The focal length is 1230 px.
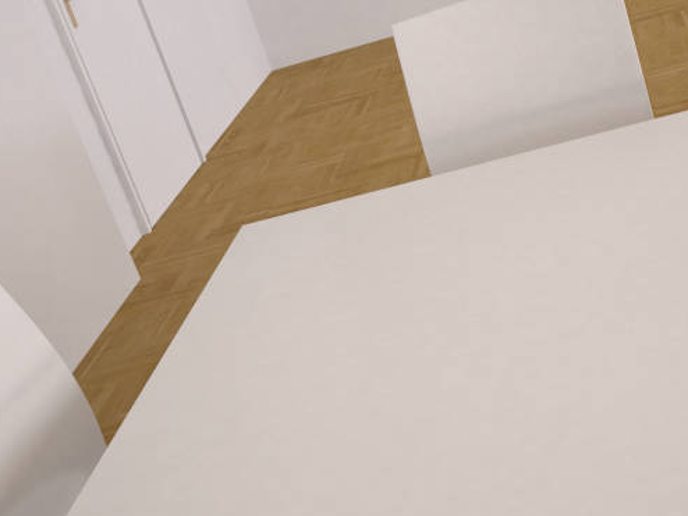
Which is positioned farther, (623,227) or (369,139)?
(369,139)

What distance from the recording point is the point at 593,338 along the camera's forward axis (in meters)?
1.48

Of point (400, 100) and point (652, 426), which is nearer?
point (652, 426)

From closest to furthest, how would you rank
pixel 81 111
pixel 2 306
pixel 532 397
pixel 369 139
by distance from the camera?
pixel 532 397 < pixel 2 306 < pixel 81 111 < pixel 369 139

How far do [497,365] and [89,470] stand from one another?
2.81 feet

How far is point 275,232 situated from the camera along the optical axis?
7.30 feet

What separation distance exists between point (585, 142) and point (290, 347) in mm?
697

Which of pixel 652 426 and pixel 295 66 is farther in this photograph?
pixel 295 66

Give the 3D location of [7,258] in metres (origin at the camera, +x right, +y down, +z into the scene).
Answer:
(-1.00, 0.00, 3.74)

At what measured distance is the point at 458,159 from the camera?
8.42 ft

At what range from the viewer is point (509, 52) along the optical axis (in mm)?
2516

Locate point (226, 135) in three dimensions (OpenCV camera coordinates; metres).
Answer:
(-0.58, -0.61, 6.14)

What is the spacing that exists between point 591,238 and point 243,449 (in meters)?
0.58

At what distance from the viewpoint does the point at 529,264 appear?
5.68ft

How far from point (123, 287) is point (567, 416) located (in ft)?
10.6

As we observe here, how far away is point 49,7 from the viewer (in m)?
4.71

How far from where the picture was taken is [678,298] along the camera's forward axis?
4.91ft

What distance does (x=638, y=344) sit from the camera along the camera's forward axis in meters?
1.43

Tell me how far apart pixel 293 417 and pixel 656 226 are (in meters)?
0.58

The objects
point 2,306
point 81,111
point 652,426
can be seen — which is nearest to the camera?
point 652,426

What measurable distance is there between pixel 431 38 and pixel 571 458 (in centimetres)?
144

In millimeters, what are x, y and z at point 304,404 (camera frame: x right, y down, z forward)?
(-49, 184, 1578)

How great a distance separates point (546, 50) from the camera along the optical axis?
98.1 inches
